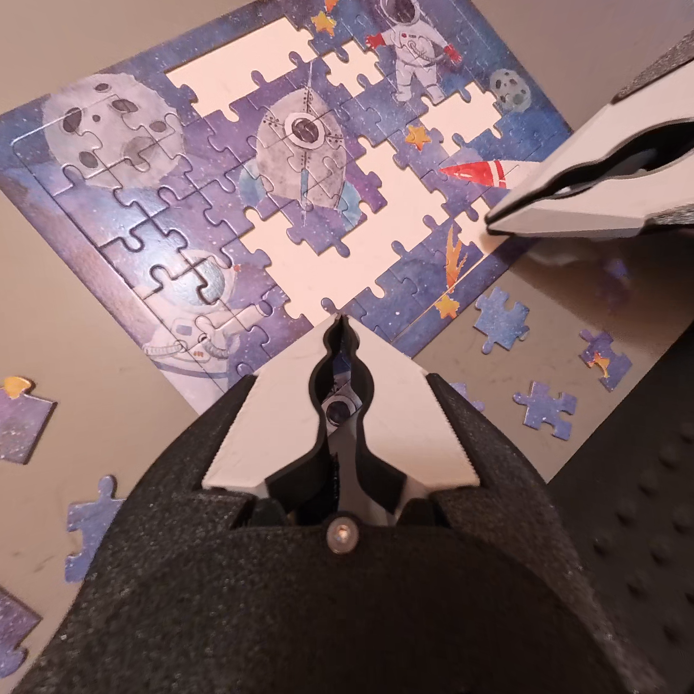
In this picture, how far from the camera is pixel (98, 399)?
Roughly 0.131 meters.

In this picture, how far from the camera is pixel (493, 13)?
Roughly 0.205 meters.

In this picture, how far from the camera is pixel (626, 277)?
Roughly 0.199 meters.

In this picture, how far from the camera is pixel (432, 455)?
Roughly 0.070 meters.

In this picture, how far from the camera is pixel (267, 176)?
Roughly 0.159 meters.

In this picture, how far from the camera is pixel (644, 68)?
Roughly 0.229 meters.

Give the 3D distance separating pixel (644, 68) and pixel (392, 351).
About 0.333 meters apart.

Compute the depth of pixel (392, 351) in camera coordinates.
It's about 0.107 meters away.

